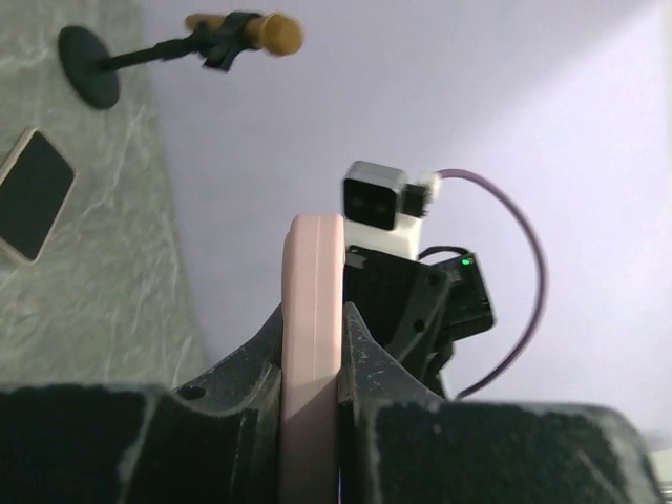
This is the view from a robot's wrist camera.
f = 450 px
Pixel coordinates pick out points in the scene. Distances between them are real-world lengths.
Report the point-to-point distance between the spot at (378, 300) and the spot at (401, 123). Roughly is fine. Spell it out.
fifty-five centimetres

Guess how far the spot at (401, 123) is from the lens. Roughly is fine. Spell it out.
seventy-nine centimetres

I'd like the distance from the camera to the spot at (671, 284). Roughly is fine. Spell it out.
eighty-two centimetres

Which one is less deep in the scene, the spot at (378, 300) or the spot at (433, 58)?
the spot at (378, 300)

